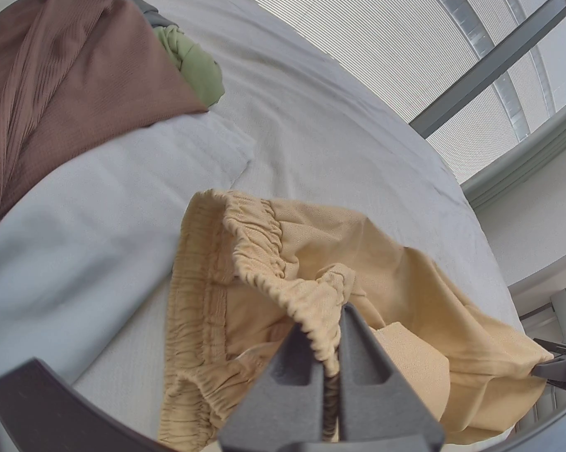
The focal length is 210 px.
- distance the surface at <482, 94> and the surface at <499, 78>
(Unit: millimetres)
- Approximately 169 mm.
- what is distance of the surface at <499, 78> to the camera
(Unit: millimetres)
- About 690 mm from the camera.
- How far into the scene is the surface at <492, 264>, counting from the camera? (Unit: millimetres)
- It's roughly 674 mm from the lens.
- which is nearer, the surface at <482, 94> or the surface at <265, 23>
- Looks like the surface at <265, 23>.
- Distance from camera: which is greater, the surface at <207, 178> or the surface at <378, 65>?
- The surface at <378, 65> is more distant.
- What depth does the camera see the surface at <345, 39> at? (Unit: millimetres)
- About 816 mm from the camera.
